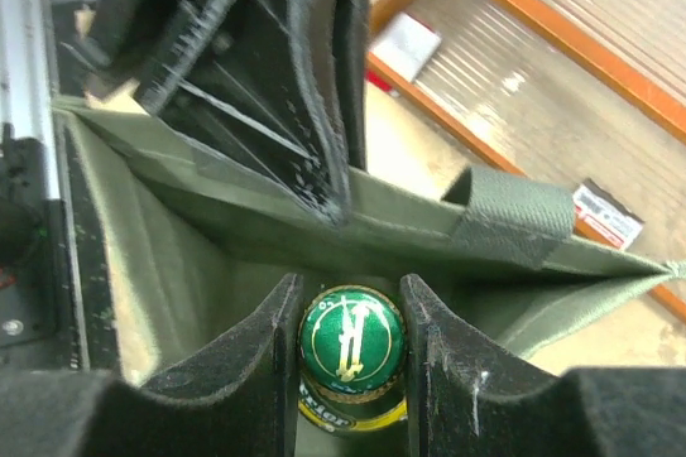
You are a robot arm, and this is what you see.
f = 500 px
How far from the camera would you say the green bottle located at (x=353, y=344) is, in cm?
11.7 cm
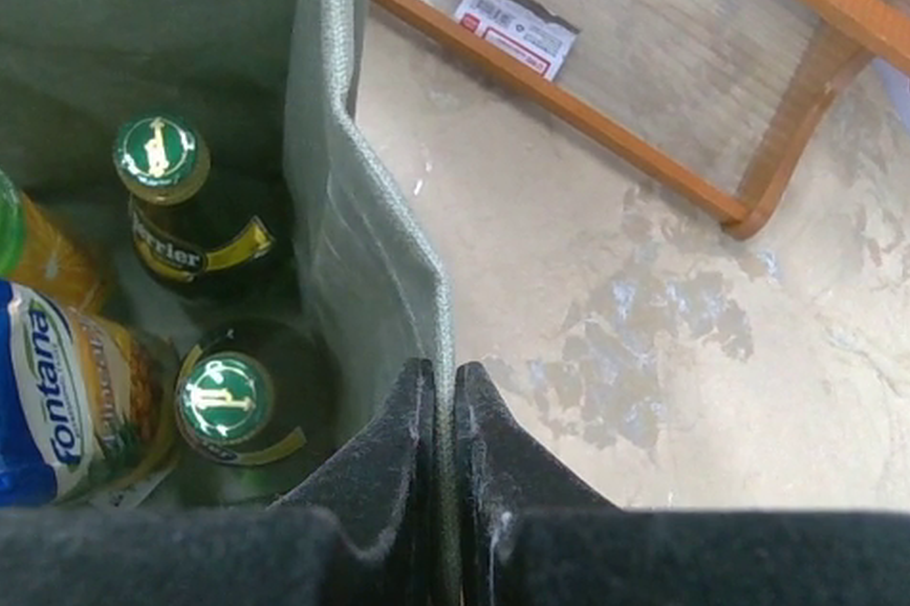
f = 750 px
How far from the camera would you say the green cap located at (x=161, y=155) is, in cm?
23.1 cm
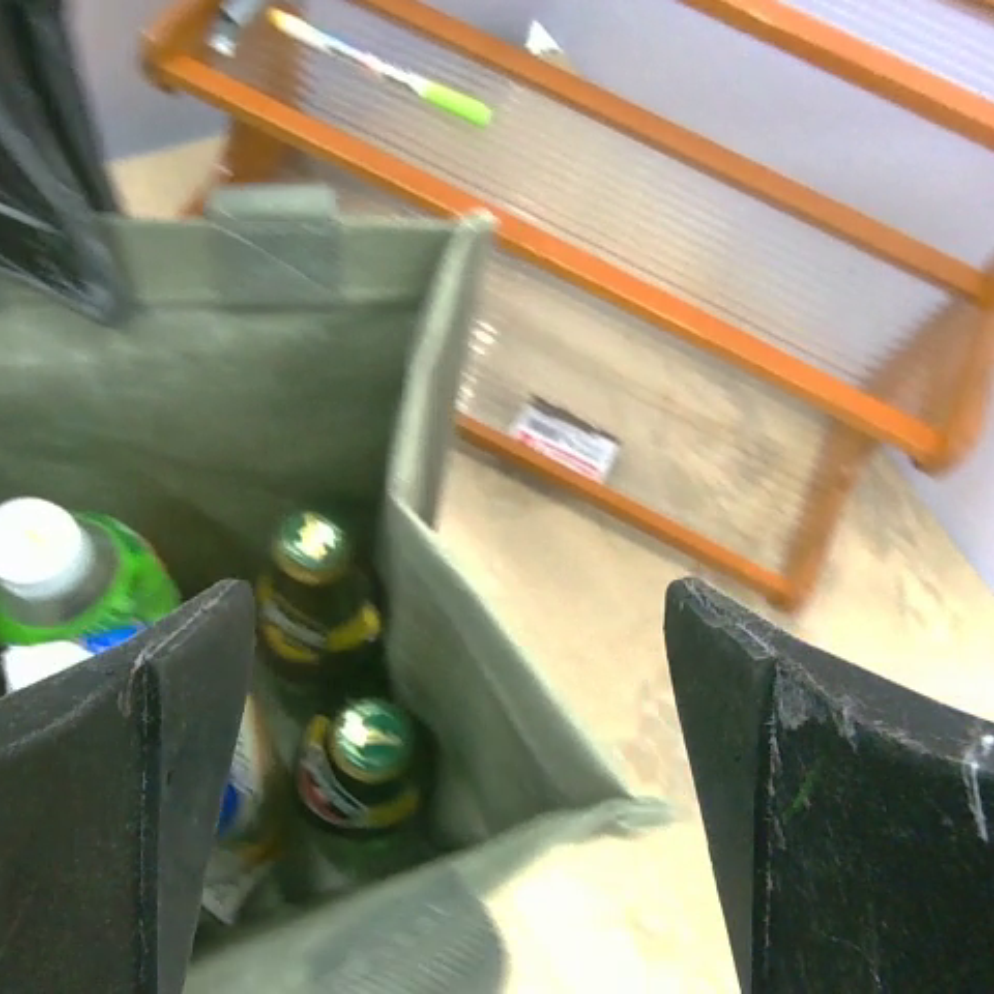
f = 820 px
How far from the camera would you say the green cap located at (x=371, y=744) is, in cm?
29.1 cm
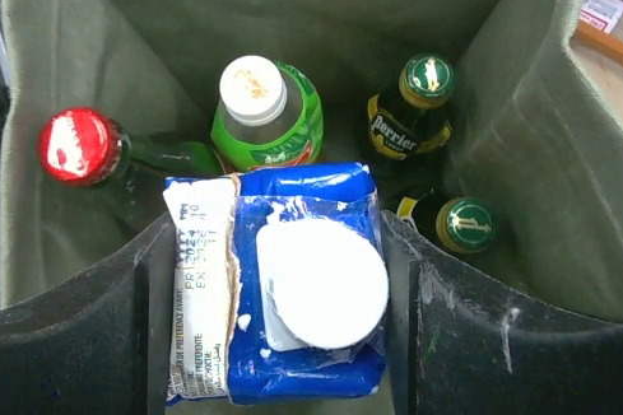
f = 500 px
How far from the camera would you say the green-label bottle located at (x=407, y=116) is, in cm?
30.1 cm
